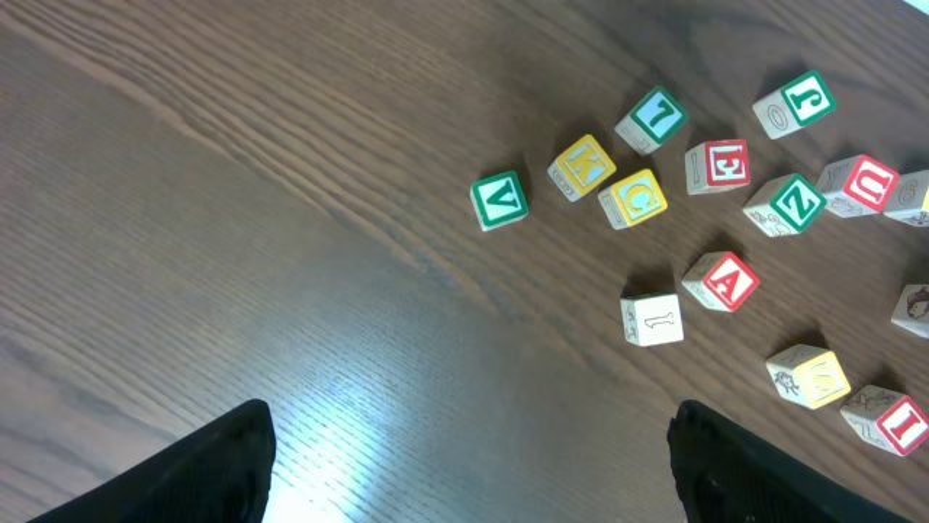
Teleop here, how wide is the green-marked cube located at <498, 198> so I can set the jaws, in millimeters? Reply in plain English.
Best guess: 32 millimeters.
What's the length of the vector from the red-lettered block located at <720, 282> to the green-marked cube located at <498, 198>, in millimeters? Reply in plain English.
It's about 155 millimeters.
